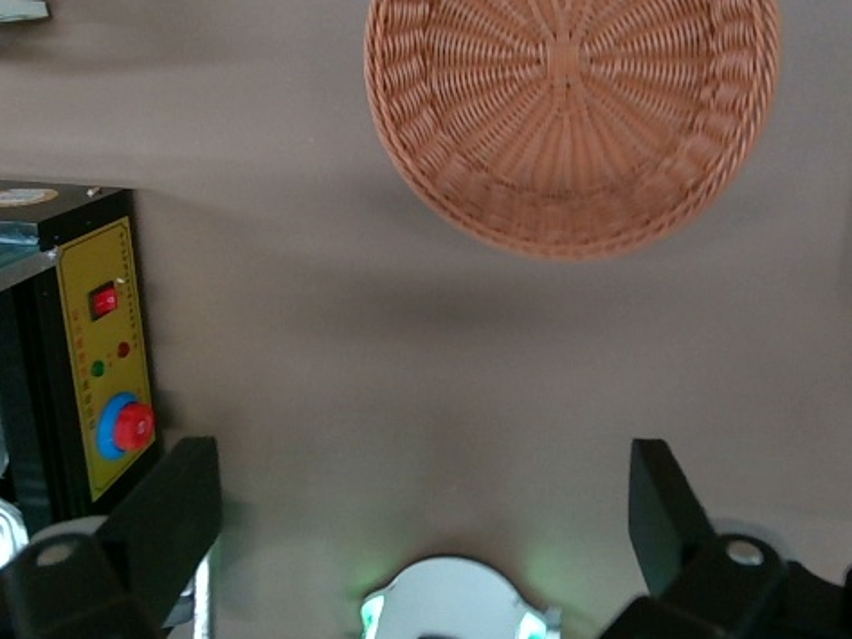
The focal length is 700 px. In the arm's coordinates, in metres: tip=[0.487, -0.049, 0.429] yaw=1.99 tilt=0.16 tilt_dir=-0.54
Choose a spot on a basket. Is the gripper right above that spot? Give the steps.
Basket: pixel (571, 47)
Going straight down, the gripper lands at: (533, 158)
Offset right in the image ≈ 0.028 m
Offset up in the image ≈ 0.086 m
Image right, in the arm's axes = (cos(yaw), sin(yaw)) = (cos(1.99), sin(1.99)) = (-0.407, 0.913)
Image up, in the arm's axes = (-sin(yaw), cos(yaw)) = (-0.913, -0.407)
Move = offset right * image right + offset up * image up = 0.028 * (-0.407, 0.913) + 0.086 * (-0.913, -0.407) = (-0.090, -0.009) m
Goal = tip + move = (0.487, -0.049) + (-0.090, -0.009) = (0.397, -0.058) m
Distance to move = sqrt((-0.090)^2 + (-0.009)^2) = 0.090 m
Lined up (within 0.02 m)? 0.090 >= 0.02, so no
